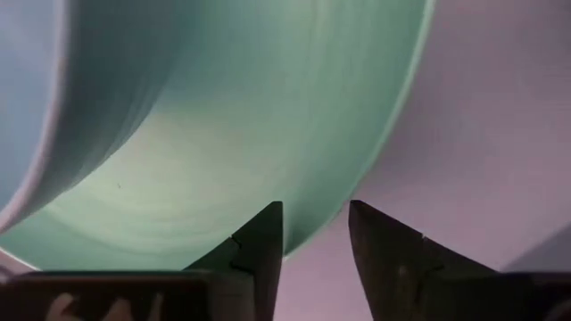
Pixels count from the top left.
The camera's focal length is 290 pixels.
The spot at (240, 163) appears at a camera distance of 12.6 centimeters.
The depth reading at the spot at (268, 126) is 11.9 centimeters.
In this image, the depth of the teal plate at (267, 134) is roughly 12.0 centimeters.
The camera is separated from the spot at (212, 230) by 13.7 centimeters.
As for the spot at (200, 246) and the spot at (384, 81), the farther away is the spot at (200, 246).
